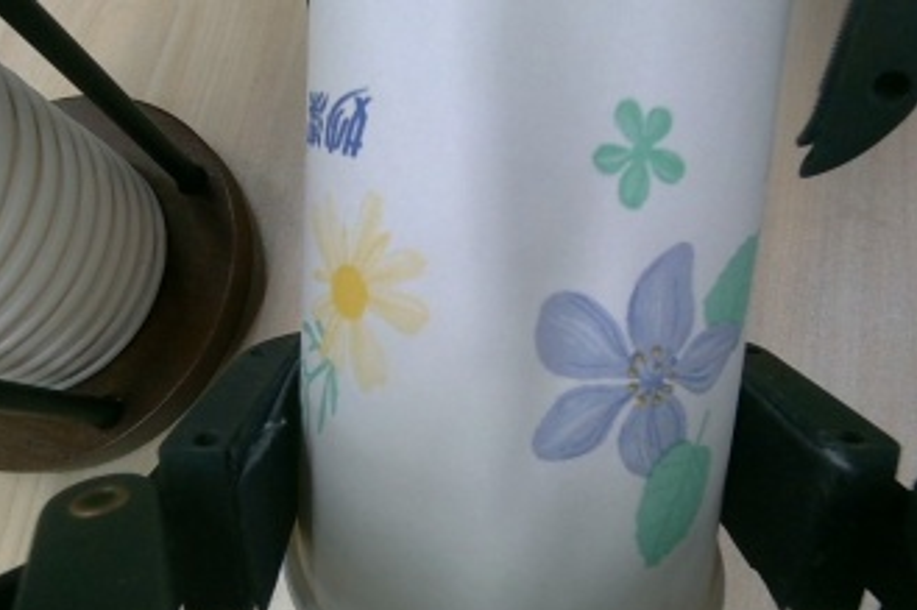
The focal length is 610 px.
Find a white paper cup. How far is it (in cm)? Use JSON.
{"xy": [519, 335], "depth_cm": 5.1}
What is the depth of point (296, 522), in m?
0.078
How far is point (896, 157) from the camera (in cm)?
15.5
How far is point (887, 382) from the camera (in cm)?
13.9
